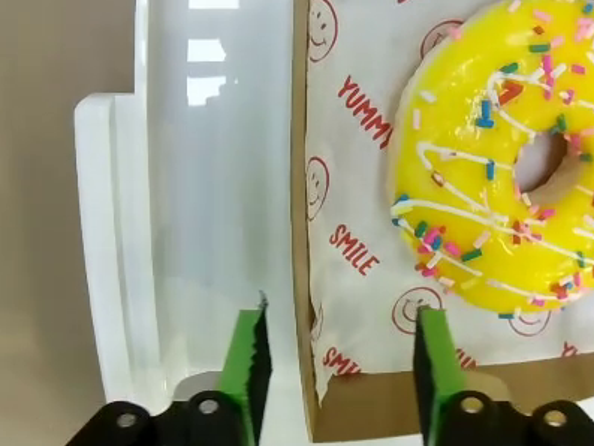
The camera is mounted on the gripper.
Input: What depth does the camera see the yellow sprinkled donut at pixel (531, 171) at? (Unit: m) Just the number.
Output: 0.159
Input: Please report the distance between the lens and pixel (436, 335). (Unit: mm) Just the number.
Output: 136
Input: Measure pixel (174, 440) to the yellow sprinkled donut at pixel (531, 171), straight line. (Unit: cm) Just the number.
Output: 12.8
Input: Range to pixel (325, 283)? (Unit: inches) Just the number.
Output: 6.7
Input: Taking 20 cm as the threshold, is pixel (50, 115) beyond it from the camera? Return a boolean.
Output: False
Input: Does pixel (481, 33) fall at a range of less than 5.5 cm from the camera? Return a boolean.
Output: False
